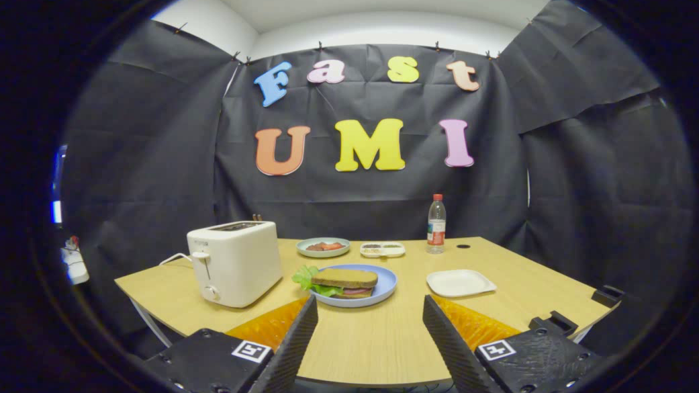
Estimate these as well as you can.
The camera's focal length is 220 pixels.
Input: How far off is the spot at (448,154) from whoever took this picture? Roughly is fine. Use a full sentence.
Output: The scene depth at the spot at (448,154) is 1.03 meters.
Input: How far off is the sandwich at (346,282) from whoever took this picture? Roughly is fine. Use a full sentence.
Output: The scene depth at the sandwich at (346,282) is 0.39 meters.
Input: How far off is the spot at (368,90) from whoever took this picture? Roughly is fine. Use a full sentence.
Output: The scene depth at the spot at (368,90) is 1.10 meters.
